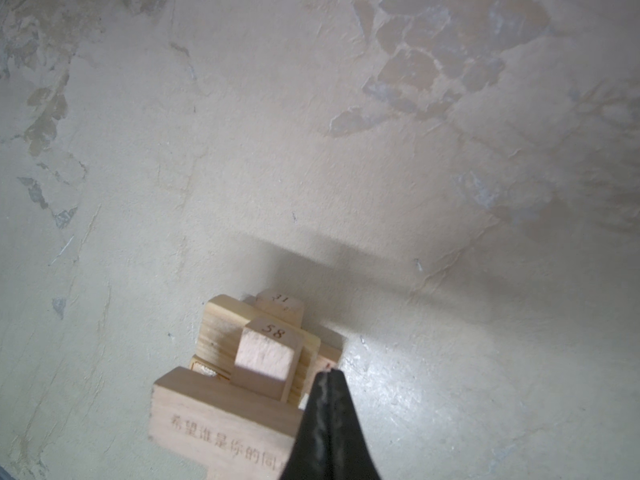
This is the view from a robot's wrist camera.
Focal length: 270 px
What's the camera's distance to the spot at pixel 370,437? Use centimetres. 16.3 cm
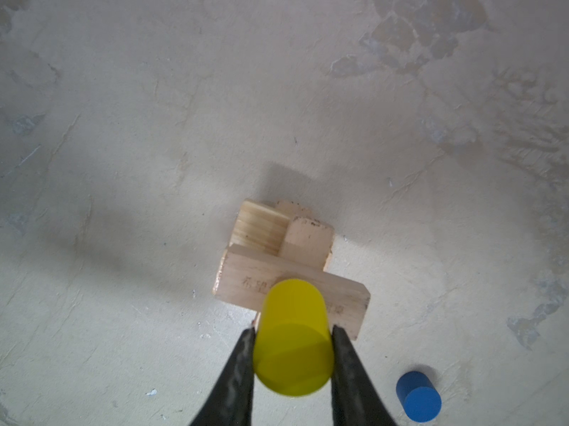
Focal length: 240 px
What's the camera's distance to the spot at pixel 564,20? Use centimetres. 16.4 cm
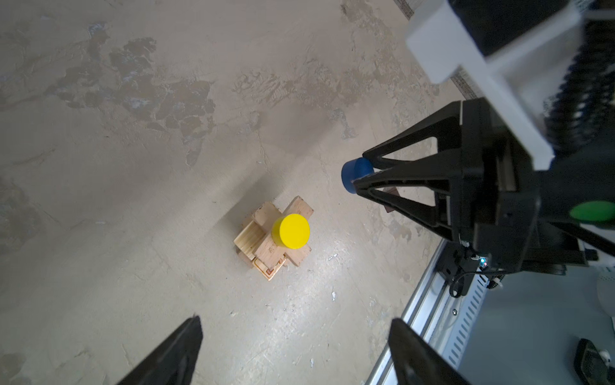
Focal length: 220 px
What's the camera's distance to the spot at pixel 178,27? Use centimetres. 30.5 cm
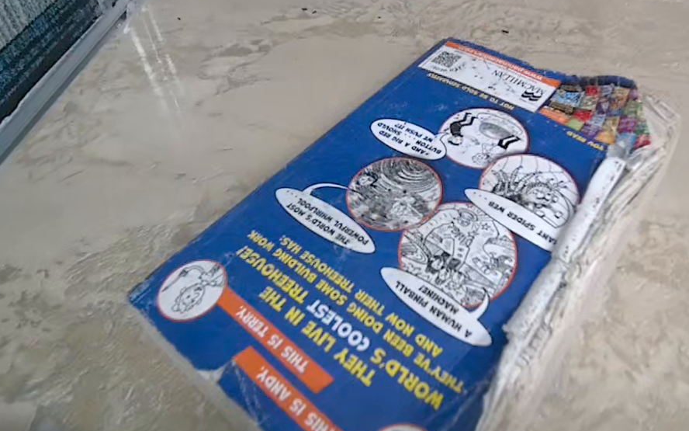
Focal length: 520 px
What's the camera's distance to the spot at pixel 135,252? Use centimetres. 23.7 cm
